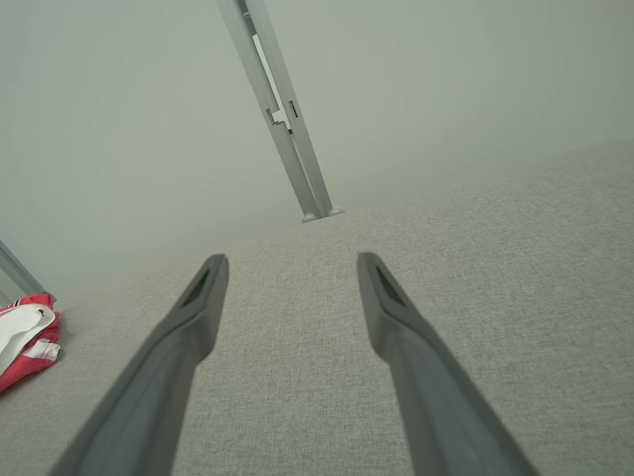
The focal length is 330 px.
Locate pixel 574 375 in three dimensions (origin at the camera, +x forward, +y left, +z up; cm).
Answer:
(20.1, -14.9, -8.0)

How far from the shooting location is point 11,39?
624mm

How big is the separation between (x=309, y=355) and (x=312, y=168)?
0.544 meters

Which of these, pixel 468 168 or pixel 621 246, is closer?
pixel 621 246

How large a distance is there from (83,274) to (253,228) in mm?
621

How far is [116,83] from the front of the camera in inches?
26.33

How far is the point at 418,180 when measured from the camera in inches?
29.39

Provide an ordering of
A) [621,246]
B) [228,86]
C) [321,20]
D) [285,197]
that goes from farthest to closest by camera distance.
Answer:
[285,197]
[228,86]
[321,20]
[621,246]

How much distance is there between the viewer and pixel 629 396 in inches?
7.23

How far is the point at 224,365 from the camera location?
0.283 meters

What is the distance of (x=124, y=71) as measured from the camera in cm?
65.5

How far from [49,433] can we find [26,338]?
15.3 cm

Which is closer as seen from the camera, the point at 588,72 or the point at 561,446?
the point at 561,446

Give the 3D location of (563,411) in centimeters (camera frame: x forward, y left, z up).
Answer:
(18.8, -13.4, -9.5)

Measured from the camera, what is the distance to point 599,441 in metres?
0.172

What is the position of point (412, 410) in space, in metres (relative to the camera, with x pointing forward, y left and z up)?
(0.070, -0.020, -0.036)

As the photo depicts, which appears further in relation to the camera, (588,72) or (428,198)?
(588,72)

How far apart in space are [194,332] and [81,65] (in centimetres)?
85.2

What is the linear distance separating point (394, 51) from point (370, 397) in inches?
24.00

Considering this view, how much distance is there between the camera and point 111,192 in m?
0.811

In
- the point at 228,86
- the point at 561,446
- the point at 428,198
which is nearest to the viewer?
the point at 561,446

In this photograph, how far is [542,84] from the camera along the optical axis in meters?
0.634

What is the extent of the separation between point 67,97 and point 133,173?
22.1 centimetres
